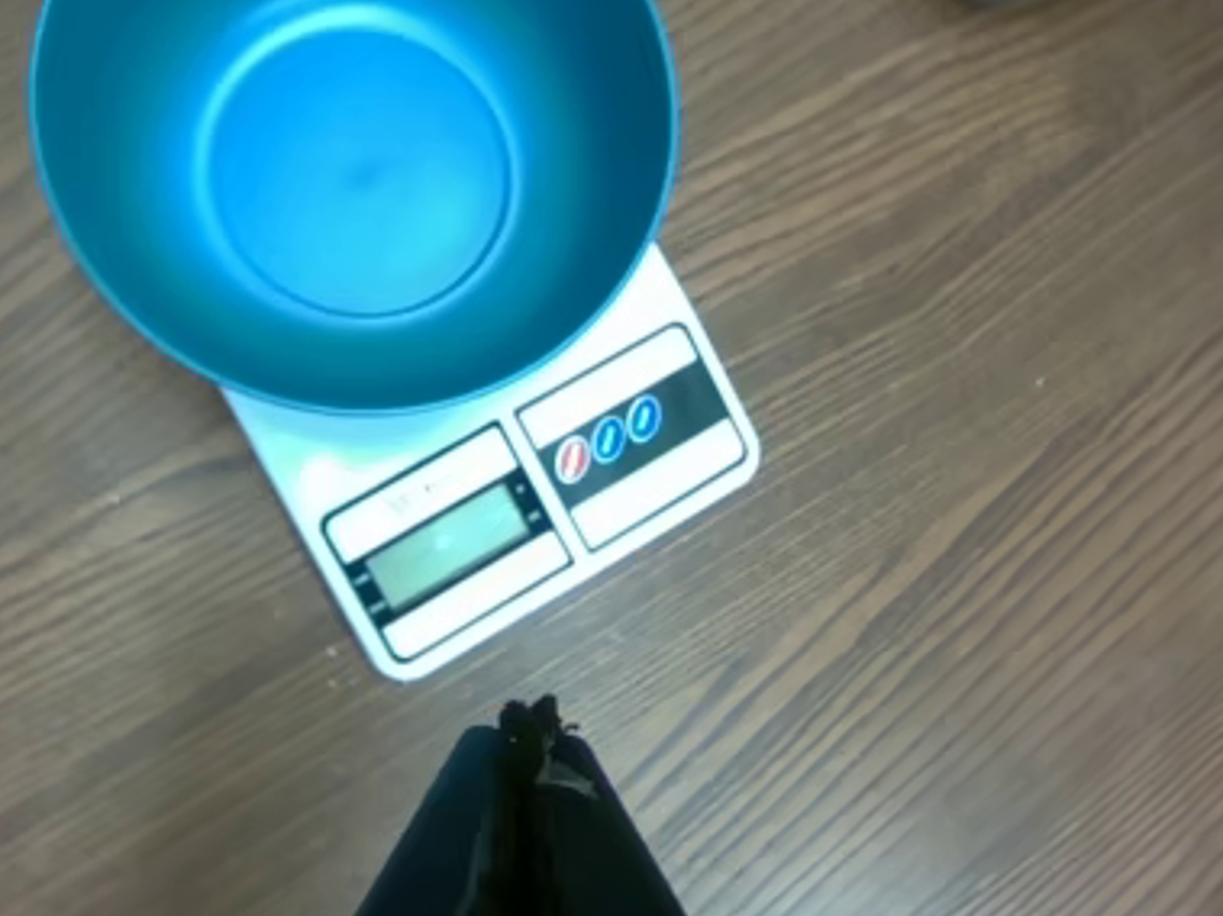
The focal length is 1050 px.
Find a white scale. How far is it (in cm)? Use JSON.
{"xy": [463, 504], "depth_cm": 34.6}
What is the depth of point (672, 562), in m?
0.38
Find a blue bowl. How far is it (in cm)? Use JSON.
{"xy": [356, 72], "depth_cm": 33.8}
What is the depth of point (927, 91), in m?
0.41
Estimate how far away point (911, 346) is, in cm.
40.1
